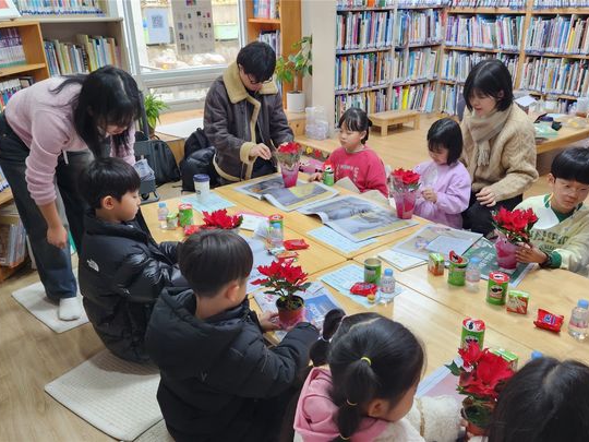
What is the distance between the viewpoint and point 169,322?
128cm

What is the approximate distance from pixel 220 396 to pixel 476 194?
5.93ft

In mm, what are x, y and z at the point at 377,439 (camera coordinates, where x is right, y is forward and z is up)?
(168, 981, -438)

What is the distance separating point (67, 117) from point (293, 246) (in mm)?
1033

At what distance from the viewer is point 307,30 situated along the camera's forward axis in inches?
190

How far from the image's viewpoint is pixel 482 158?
2.61m

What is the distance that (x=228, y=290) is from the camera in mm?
1306

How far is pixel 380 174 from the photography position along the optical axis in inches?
109

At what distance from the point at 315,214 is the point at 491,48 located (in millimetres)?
4331

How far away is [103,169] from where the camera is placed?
1.78 m

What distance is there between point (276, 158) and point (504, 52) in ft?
12.9

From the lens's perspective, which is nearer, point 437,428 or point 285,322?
point 437,428

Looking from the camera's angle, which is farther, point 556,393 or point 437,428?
point 437,428

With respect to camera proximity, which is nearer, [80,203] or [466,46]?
[80,203]

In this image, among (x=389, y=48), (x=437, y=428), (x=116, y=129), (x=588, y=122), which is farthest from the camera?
(x=389, y=48)

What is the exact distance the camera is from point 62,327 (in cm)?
251

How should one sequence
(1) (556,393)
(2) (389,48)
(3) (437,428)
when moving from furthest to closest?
1. (2) (389,48)
2. (3) (437,428)
3. (1) (556,393)

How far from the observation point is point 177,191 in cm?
432

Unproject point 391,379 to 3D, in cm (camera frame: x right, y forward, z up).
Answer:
(18, 93, -30)

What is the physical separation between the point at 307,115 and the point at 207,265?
394 cm

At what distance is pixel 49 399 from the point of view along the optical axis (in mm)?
2045

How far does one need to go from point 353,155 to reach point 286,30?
2.49 m

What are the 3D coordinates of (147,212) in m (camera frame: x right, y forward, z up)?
(-0.70, 2.36, 0.04)
